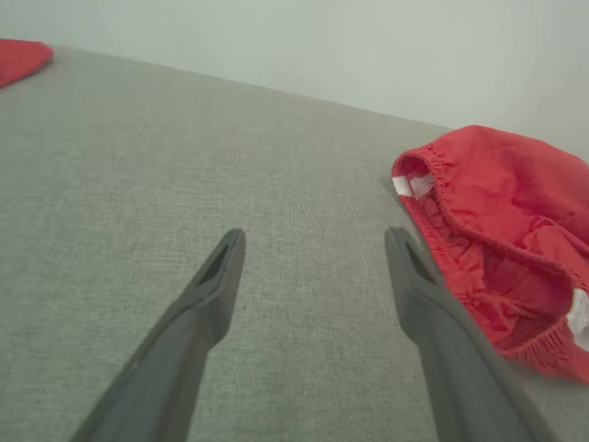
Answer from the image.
Looking at this photo, what's the depth of the spot at (108, 38) in centimetres? Number only. 56.5
How far from the camera would you say the spot at (419, 182) is in centimetres? Number only. 28.6
what is distance of the spot at (531, 226) to the camera
I need it in centimetres. Number only. 26.6
Okay, how far behind the spot at (381, 131) does the spot at (303, 54) sit in centimetres? Number only. 20.2
How far into the scene is the spot at (133, 22), counting from the camera in centimetres? Number only. 55.5
How much distance separates the camera from the spot at (482, 372) in centimetres? Number only. 5.9
Length of the straight line joining the spot at (381, 131) and the spot at (482, 372) in centimetres? Number only. 38.0
how far away is the spot at (133, 22) from the spot at (108, 38)
I need it in centimetres. Number only. 5.1
